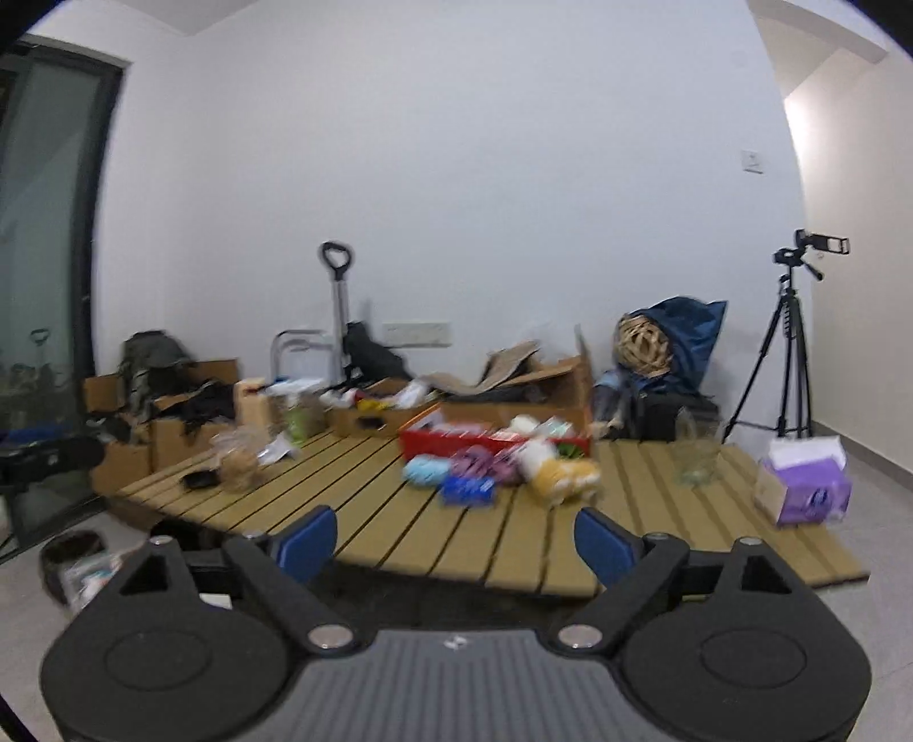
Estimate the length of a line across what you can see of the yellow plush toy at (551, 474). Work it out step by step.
True size ≈ 12.8 cm
Endpoints: (516, 459), (595, 494)
Apparent size = √((595 − 516)² + (494 − 459)²) = 86 px
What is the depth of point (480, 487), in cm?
59.6
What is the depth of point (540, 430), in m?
0.81
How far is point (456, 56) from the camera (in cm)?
122.2
